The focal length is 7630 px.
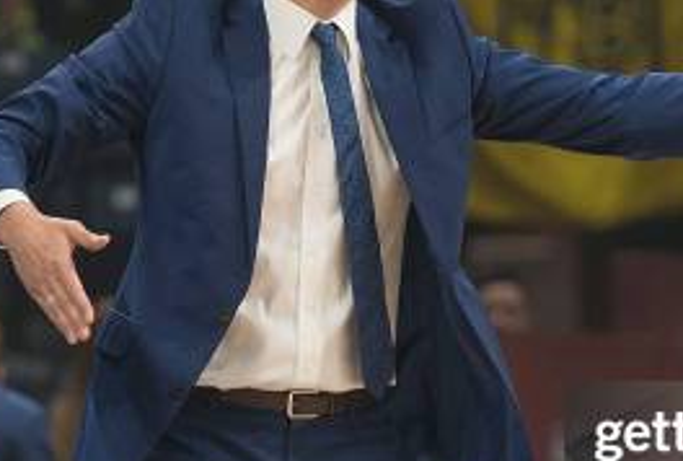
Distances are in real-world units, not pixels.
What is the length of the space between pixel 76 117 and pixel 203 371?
1.47ft

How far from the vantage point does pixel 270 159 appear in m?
12.2

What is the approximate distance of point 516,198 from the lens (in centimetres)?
3056

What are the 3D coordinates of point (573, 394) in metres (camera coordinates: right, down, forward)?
(0.47, 0.33, 15.42)

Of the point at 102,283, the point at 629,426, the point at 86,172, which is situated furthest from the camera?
the point at 86,172

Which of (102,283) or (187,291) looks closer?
(187,291)

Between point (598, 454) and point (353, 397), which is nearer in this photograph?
point (353, 397)

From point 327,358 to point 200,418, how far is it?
22cm

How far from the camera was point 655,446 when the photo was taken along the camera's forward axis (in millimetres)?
15117

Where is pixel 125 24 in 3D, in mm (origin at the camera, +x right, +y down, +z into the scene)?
(-350, -333, 12374)

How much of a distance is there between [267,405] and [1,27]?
18377 millimetres

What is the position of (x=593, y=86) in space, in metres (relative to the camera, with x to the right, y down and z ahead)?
(0.41, -0.23, 12.48)

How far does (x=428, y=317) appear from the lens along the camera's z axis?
40.5ft

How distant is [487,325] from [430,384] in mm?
134

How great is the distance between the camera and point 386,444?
489 inches

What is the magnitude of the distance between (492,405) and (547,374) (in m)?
11.1

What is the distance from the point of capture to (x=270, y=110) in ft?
40.3

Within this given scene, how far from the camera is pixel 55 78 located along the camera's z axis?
1214 cm

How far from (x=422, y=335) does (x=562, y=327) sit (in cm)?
1799

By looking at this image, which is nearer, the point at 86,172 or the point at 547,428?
the point at 547,428

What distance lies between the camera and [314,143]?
1230 cm

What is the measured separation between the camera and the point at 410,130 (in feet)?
40.4

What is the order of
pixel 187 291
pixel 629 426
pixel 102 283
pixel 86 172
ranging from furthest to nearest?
pixel 86 172 → pixel 102 283 → pixel 629 426 → pixel 187 291
